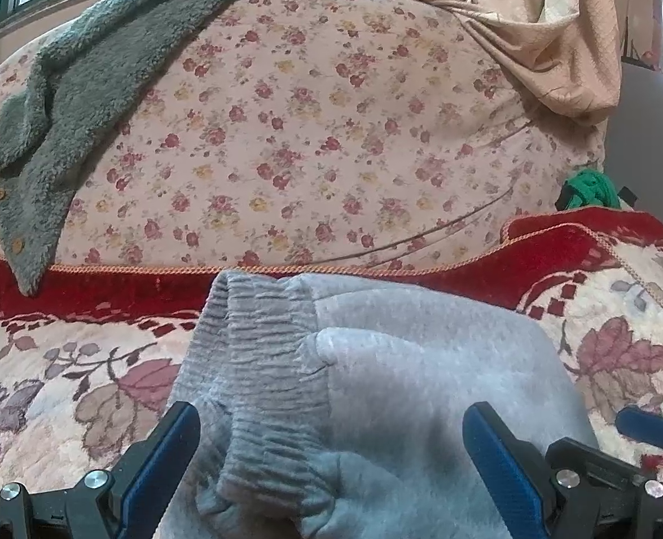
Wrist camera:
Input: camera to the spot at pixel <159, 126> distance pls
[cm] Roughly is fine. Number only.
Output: 48
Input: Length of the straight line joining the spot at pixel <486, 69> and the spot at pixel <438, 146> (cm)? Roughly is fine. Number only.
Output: 20
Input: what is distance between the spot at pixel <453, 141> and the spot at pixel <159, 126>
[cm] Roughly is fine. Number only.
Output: 51
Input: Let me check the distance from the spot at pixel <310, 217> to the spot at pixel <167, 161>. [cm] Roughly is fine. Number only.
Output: 25
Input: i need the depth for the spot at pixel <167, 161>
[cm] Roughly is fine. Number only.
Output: 48
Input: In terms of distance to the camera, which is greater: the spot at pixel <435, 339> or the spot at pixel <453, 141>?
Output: spot at pixel <453, 141>
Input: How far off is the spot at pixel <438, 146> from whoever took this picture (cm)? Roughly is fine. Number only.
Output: 58
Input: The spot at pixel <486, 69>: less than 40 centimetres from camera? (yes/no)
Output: no
